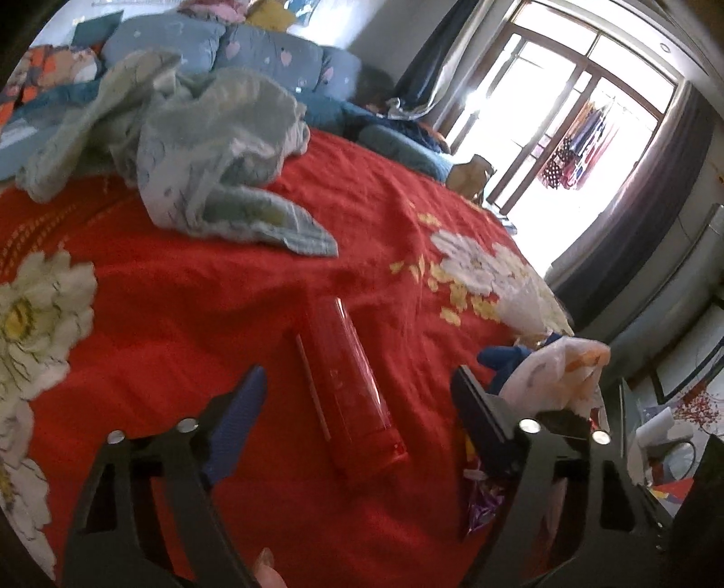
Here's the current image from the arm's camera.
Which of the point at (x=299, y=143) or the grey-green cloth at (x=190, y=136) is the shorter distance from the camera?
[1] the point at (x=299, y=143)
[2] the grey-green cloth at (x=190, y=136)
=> [2]
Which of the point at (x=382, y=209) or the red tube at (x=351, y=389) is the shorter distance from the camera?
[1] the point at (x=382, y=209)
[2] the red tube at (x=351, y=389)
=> [2]
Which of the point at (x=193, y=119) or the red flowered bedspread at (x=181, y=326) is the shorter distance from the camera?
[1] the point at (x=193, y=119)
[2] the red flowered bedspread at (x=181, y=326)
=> [2]
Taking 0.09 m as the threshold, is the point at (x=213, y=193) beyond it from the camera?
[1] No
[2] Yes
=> [2]
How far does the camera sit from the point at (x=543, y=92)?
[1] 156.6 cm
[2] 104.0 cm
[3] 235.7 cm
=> [1]
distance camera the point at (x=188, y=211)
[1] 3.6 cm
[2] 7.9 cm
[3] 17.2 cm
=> [3]
